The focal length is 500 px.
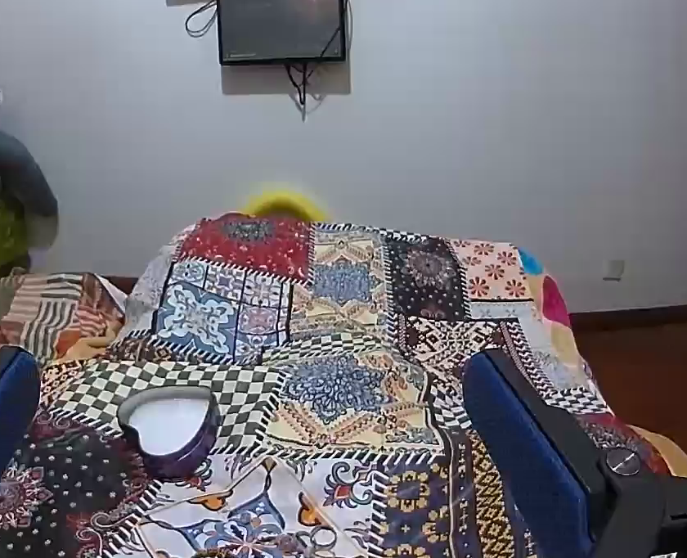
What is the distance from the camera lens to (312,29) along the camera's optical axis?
53.98 inches

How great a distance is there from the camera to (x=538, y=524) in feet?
0.288

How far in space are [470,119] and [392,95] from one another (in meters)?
0.269

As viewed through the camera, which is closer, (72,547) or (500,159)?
(72,547)

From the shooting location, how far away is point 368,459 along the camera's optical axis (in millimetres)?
438

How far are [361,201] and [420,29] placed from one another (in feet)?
1.942

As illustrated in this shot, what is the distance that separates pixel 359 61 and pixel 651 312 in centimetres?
152.4

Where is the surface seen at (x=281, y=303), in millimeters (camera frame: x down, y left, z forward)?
(41, 103, 850)

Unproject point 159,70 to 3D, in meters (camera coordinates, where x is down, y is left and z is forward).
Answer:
(-0.684, 0.595, 1.485)

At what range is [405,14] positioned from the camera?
4.640 feet

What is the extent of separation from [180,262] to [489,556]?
0.692 m

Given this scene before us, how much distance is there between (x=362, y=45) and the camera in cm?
145.6

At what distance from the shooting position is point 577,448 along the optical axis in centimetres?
8.7

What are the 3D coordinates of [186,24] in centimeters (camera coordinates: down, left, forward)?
(-81.8, 48.9, 142.8)

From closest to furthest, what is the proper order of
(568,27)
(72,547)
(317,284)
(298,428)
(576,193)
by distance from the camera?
(72,547), (298,428), (317,284), (568,27), (576,193)

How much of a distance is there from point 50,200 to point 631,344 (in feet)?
7.470

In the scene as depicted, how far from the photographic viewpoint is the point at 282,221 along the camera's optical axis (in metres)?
1.007

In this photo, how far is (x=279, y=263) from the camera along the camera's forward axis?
0.905 m

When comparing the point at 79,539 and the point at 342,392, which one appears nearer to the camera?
the point at 79,539

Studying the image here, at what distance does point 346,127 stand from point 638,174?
1.096 m

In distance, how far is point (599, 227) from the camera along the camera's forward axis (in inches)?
66.48

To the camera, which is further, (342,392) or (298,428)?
(342,392)

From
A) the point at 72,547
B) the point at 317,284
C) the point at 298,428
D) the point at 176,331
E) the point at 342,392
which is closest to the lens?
the point at 72,547
